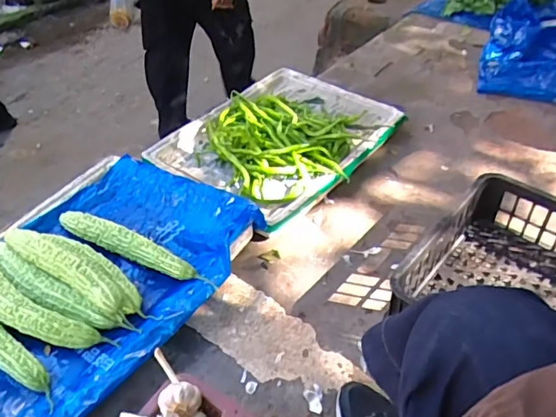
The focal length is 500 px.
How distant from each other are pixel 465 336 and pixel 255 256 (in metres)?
0.71

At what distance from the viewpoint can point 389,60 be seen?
5.826 feet

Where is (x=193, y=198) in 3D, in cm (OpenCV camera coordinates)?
(-18.2, -2.1, 107.6)

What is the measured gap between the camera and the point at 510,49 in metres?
1.80

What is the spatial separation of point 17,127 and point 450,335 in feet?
8.70

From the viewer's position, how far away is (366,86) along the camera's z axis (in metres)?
1.66

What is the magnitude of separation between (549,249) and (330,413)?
0.61 m

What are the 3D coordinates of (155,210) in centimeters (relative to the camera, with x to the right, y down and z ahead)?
(-27.6, 0.4, 111.8)

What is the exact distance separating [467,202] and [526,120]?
0.64 metres

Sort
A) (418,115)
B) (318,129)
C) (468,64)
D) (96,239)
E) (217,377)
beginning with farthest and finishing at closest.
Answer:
(468,64), (418,115), (318,129), (96,239), (217,377)

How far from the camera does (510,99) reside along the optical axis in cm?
156.6

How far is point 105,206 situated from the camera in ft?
3.75

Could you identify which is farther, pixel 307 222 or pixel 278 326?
pixel 307 222

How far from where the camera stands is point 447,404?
386 millimetres

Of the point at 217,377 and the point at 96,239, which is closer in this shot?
the point at 217,377

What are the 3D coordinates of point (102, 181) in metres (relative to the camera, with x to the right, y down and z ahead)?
(-0.418, -0.065, 1.183)

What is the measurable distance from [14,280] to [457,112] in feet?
4.12

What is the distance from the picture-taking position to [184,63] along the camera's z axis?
2.36 m

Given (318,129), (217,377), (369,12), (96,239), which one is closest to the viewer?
(217,377)

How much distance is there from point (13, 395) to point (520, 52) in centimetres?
184.7

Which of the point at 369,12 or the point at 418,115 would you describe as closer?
the point at 418,115

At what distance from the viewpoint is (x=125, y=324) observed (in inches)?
34.93

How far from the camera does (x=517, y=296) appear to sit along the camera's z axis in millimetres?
406
